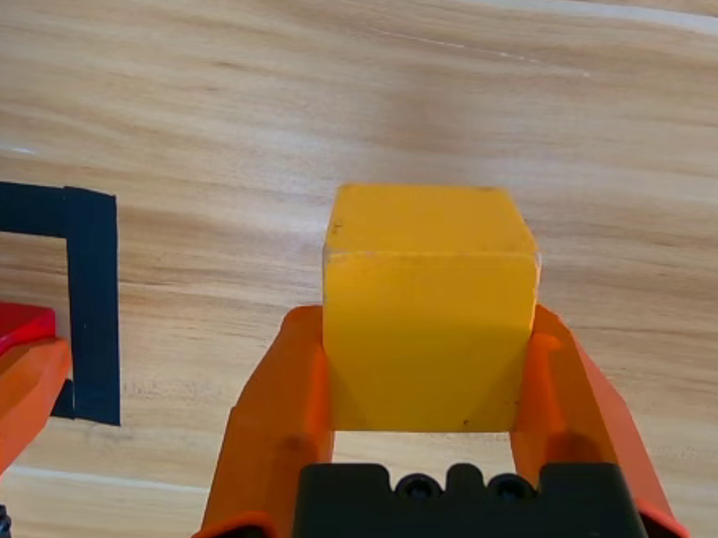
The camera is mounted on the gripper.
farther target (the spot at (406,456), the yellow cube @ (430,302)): the spot at (406,456)
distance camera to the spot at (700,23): 214 millimeters
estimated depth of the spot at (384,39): 223 millimeters
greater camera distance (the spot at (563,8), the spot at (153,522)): the spot at (153,522)
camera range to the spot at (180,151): 240 millimeters
